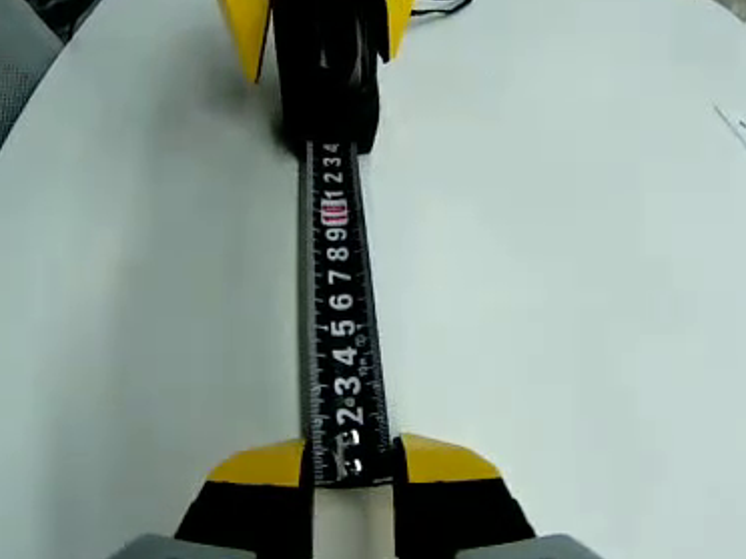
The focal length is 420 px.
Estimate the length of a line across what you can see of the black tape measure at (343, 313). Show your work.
Real span ≈ 2.4 cm
Edge pixels: (303, 315), (373, 313)
Apparent span = √((373 - 303)² + (315 - 313)²) = 70 px
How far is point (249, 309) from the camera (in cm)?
15.4
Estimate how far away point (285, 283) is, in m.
0.161
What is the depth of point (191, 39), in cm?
27.7
